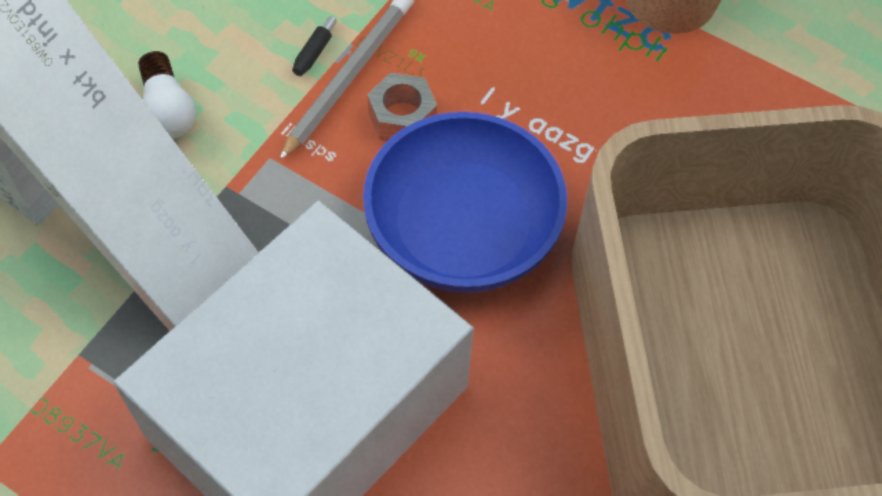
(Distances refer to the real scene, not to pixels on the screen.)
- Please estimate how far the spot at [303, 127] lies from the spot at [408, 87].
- 5.9 cm
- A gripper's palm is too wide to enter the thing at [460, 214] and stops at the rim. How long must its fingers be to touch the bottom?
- 2.2 cm
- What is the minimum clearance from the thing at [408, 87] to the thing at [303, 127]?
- 1.7 cm
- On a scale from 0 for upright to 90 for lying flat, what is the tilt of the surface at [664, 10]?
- 6°
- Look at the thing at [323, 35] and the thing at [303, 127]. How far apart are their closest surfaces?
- 1.5 cm
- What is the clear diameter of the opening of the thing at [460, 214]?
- 9.2 cm
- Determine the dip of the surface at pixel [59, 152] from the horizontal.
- 56°
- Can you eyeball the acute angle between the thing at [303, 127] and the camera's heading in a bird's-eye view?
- 28°
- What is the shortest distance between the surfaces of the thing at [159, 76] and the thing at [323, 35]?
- 5.7 cm
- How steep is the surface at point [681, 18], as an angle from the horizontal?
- 83°
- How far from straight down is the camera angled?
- 29°
